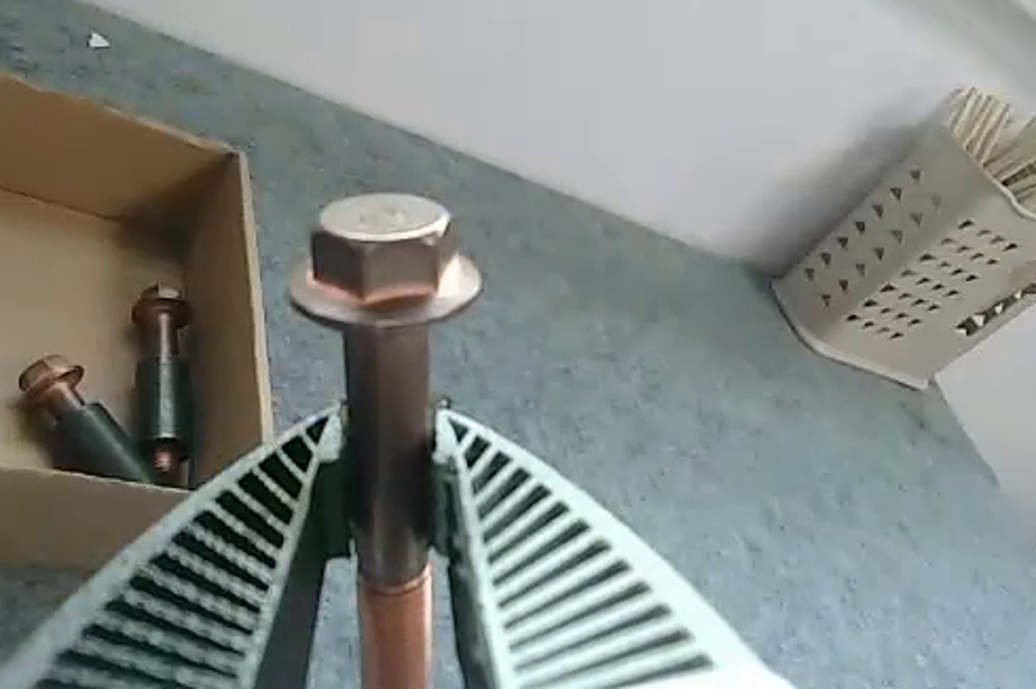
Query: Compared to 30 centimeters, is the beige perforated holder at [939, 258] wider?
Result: no
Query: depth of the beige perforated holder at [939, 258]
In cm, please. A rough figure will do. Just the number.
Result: 60
